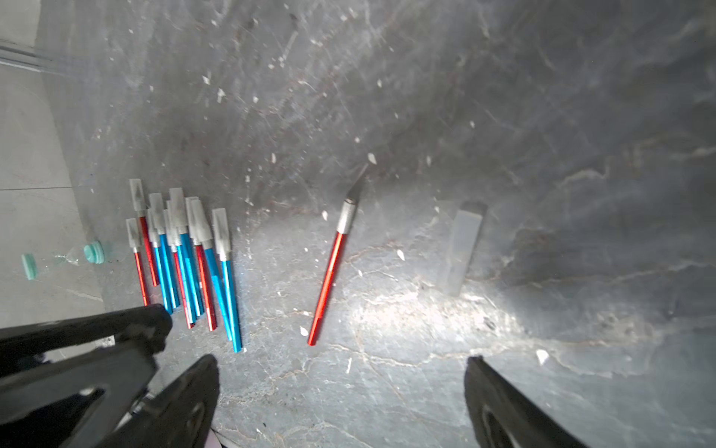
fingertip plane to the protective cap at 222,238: 15 cm
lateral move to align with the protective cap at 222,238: Left 12 cm
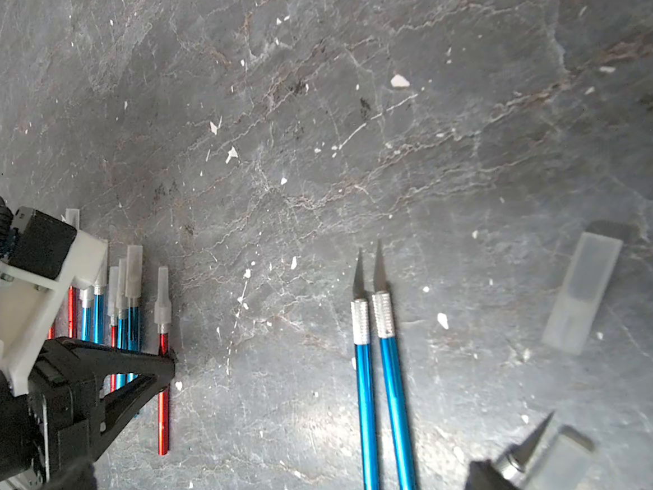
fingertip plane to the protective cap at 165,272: 20 cm
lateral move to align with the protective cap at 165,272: Left 10 cm
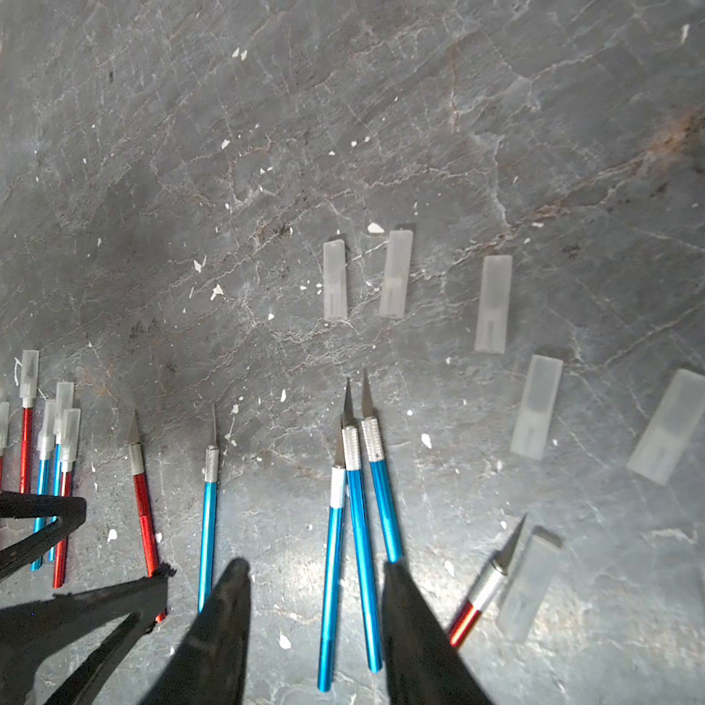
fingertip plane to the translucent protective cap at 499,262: 11 cm
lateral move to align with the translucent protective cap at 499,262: Right 8 cm
